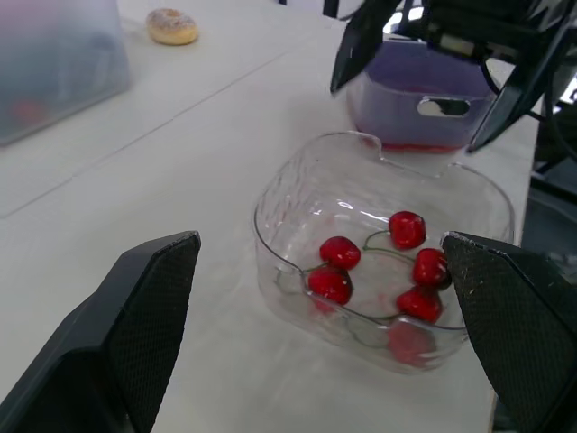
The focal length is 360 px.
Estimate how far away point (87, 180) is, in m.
0.337
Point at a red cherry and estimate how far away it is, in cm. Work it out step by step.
Location: (407, 230)
Edges: (407, 211), (407, 248)
Size in pixels = 248 - 211 = 37 px
True size ~ 3.1 cm
Distance from the camera = focal length * true size / size in pixels = 360 * 3.1 / 37 = 30.2 cm
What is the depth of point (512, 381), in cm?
7.0
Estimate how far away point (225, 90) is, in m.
0.478
